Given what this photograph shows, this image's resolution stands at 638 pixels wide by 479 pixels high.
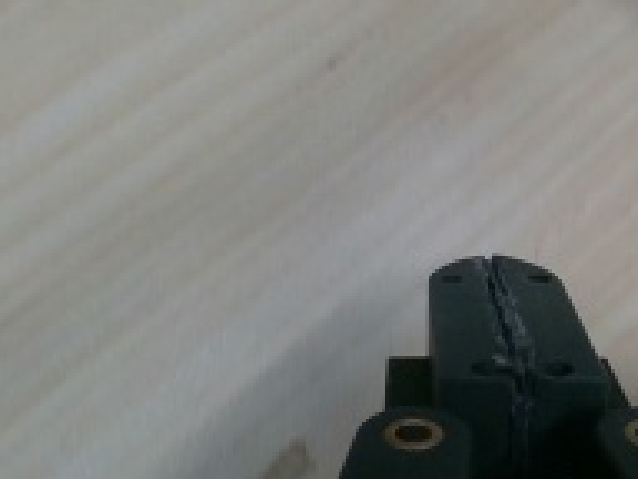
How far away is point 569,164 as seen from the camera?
13.8cm

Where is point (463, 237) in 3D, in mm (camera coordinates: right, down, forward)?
(28, 0, 136)

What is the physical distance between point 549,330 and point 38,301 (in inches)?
3.89

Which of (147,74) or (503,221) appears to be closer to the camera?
(503,221)

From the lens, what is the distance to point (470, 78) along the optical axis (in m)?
0.148

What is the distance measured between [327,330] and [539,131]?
58mm

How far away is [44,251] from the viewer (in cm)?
14.7

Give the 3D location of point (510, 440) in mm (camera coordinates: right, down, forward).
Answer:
(21, 22, 77)

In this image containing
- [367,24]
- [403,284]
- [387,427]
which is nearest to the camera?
[387,427]

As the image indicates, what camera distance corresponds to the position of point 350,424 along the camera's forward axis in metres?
0.126

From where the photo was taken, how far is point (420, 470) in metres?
0.066

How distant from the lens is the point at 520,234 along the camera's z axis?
0.440 ft

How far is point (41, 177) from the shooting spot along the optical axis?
153 mm

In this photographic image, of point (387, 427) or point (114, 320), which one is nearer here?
point (387, 427)

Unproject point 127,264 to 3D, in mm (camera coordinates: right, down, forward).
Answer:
(-35, 5, 143)

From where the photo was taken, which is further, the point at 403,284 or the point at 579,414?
the point at 403,284

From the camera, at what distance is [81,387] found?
13.6 cm

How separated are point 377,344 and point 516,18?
0.076m

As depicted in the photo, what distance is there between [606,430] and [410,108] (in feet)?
0.298

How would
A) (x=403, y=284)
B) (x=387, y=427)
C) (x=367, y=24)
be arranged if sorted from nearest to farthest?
1. (x=387, y=427)
2. (x=403, y=284)
3. (x=367, y=24)

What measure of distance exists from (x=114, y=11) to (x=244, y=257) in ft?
0.214

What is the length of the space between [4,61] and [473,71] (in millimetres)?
99

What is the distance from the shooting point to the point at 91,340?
0.139 meters
